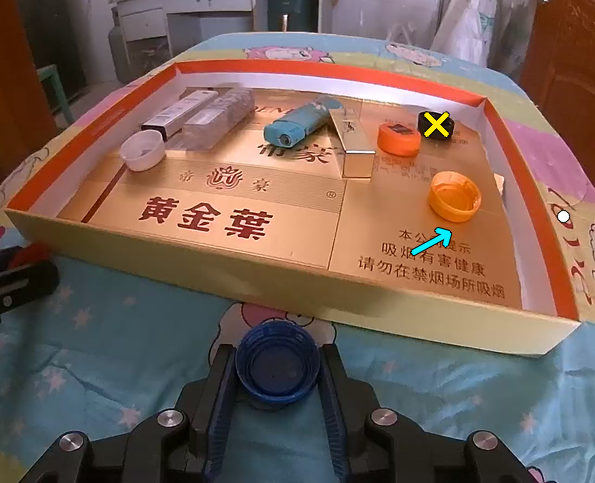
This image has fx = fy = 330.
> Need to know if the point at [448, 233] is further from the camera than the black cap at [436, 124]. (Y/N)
N.
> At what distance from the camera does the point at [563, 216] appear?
Around 7.6 inches.
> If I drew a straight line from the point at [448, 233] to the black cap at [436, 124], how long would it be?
Around 4.2 inches.
